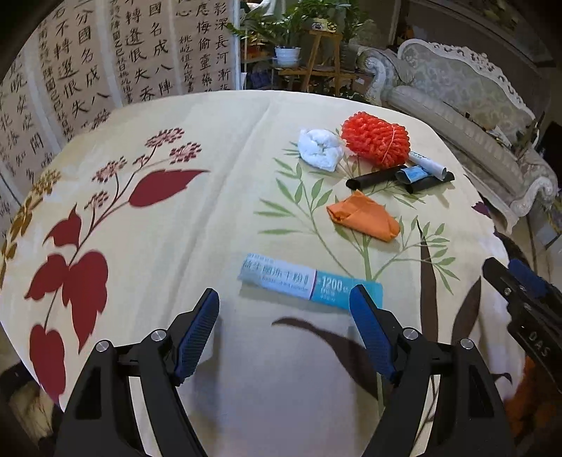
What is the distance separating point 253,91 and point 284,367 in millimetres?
426

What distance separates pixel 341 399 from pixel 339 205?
0.138 m

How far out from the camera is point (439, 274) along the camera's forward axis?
0.143m

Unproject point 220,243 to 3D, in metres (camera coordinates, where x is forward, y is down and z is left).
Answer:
(0.150, 0.005, 0.046)

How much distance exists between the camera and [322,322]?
4.82 inches

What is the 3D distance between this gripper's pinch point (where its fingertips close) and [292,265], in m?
0.018

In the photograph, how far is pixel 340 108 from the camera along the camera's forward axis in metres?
0.310

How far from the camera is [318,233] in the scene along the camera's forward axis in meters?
0.160

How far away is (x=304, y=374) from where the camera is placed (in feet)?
0.341

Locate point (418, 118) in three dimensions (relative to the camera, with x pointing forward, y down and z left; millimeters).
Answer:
(1164, -850, -978)

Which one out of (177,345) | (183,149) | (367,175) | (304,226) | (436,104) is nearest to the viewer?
(177,345)

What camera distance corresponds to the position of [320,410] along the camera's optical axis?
9.1 centimetres

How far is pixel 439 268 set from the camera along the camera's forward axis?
14.6 centimetres

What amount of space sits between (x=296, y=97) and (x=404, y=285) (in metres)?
0.348

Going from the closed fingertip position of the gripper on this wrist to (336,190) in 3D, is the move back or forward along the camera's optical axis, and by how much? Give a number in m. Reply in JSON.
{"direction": "forward", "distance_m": 0.057}

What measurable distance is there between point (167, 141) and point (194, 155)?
6.6 cm

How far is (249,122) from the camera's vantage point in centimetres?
25.8

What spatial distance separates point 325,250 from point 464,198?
0.216 m

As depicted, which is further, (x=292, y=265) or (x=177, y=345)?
(x=292, y=265)

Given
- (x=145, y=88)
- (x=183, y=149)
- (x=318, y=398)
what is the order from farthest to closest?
1. (x=145, y=88)
2. (x=183, y=149)
3. (x=318, y=398)

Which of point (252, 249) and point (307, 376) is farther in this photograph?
point (252, 249)

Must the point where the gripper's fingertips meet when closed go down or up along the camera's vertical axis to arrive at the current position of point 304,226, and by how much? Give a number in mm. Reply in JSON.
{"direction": "up", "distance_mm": 42}

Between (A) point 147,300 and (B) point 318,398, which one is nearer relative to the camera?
(B) point 318,398

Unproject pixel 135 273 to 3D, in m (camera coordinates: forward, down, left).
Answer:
(0.130, 0.027, 0.109)

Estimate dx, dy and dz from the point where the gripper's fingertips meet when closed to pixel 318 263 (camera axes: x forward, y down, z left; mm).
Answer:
(15, -16, -24)

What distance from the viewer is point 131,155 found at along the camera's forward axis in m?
0.214

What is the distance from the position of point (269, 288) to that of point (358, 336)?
0.064 m
